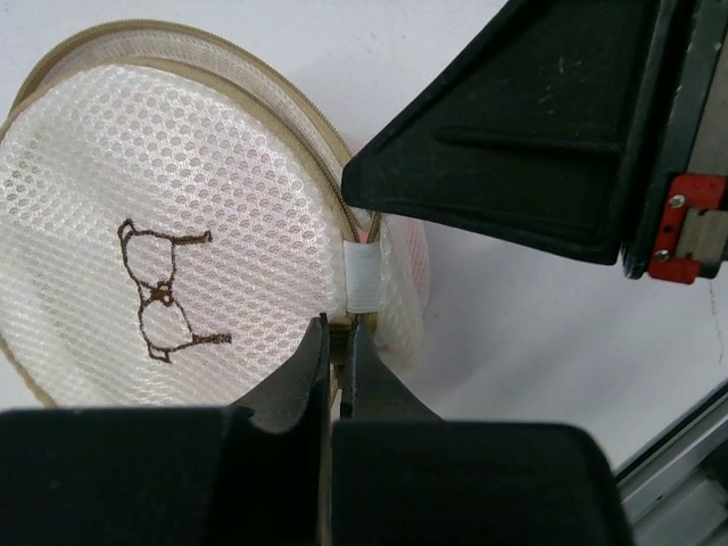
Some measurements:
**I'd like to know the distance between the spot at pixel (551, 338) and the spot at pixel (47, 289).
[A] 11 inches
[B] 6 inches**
[A]

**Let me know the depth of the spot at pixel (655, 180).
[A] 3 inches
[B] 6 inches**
[A]

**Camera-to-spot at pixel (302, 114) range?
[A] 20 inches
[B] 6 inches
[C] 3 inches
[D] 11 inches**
[B]

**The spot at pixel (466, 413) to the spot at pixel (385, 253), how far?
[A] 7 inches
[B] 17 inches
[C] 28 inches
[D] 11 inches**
[A]

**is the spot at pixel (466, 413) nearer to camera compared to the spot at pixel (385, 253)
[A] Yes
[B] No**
[B]

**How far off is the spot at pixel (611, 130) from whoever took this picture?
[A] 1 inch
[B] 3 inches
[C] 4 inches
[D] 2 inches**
[C]

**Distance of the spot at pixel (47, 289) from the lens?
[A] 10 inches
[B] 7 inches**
[B]

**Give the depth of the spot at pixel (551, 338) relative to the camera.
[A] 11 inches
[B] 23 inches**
[A]

